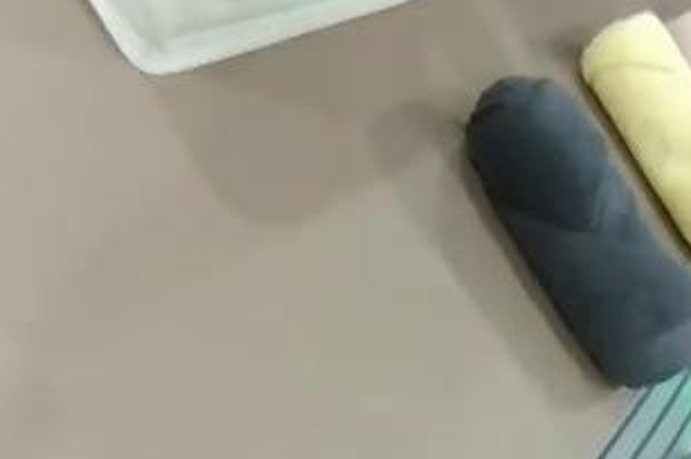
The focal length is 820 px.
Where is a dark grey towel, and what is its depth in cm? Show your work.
Pixel: (631, 304)
Opposite edges: (492, 85), (674, 372)
Apparent size = sqrt((674 - 492)^2 + (372 - 85)^2) = 340 px
Physical size ≈ 20.3 cm
Depth = focal length * physical size / apparent size = 820 * 20.3 / 340 = 49.0 cm
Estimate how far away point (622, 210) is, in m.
0.479
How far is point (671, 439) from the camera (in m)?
0.793
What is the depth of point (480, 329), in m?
0.461
